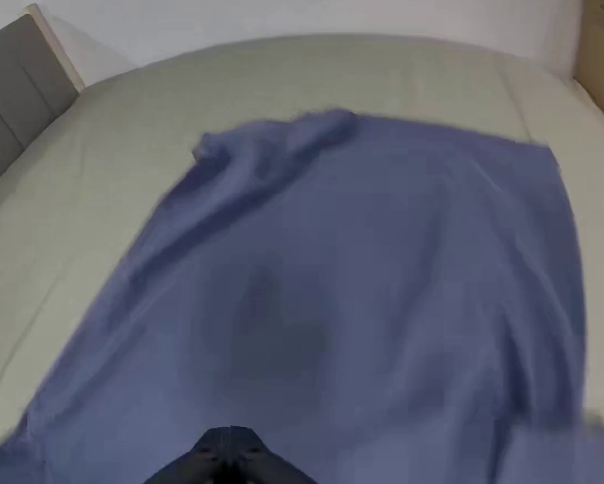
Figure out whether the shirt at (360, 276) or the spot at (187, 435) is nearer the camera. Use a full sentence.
Of the shirt at (360, 276) and the spot at (187, 435), the one nearer the lens is the spot at (187, 435).

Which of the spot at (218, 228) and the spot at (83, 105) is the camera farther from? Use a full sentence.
As for the spot at (218, 228) and the spot at (83, 105), the farther away is the spot at (83, 105).

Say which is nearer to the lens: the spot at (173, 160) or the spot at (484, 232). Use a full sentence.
In the depth comparison of the spot at (173, 160) and the spot at (484, 232), the closer one is the spot at (484, 232).

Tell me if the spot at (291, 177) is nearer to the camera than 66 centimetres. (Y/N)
Y

